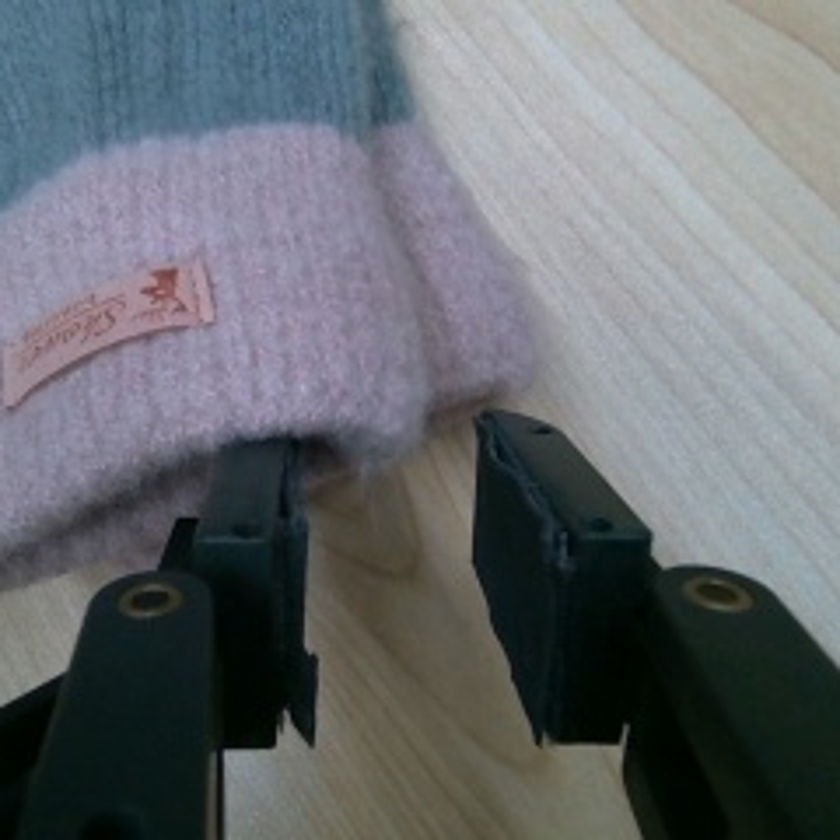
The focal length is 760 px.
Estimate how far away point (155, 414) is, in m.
0.106
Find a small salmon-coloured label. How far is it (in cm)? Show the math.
Location: (110, 334)
Edge pixels: (5, 368), (207, 281)
Apparent span = sqrt((207 - 5)**2 + (368 - 281)**2) = 220 px
Actual span ~ 3.4 cm
Distance from the camera = focal length * actual span / apparent span = 760 * 3.4 / 220 = 11.7 cm
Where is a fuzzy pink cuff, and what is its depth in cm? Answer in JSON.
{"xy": [159, 334], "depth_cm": 11.0}
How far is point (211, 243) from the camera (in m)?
0.116
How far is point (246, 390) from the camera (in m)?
0.099
